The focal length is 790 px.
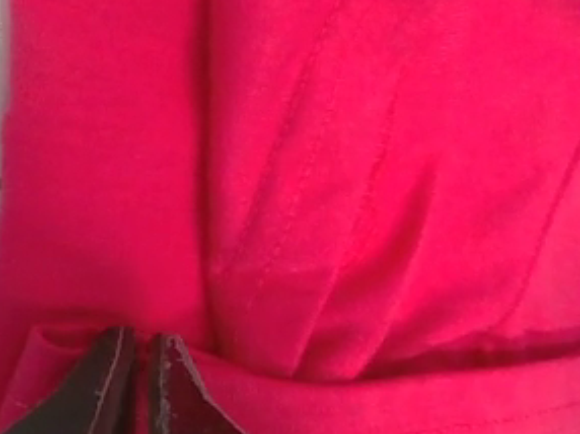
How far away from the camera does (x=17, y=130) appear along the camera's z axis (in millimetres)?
132

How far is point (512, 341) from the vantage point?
0.206m

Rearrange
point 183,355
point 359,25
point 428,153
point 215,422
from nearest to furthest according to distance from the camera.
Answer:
point 215,422, point 183,355, point 359,25, point 428,153

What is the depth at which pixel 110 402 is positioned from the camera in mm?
103

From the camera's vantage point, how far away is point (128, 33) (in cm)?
13.7

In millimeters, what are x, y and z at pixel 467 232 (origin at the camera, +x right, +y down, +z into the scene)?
(40, 4, 189)

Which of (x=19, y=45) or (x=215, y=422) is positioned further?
(x=19, y=45)

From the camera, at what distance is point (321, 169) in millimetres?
156

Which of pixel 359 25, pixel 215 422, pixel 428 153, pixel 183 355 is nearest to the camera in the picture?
pixel 215 422

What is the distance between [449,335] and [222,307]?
5.8cm

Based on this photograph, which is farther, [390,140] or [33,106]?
[390,140]

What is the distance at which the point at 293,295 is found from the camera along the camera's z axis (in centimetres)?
15.9

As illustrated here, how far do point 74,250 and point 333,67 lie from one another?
0.197ft

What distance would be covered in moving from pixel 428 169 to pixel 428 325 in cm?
3.6

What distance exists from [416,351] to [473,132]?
5.1cm

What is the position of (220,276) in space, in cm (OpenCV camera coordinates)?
(-1.4, 1.2, 15.6)

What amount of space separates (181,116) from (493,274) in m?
0.088

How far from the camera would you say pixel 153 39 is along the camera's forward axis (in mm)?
140

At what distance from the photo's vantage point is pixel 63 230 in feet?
0.457

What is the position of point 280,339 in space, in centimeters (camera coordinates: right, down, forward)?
(-0.2, 2.5, 16.0)

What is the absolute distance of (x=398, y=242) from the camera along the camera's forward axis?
0.176 metres

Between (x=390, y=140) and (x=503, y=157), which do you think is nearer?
(x=390, y=140)
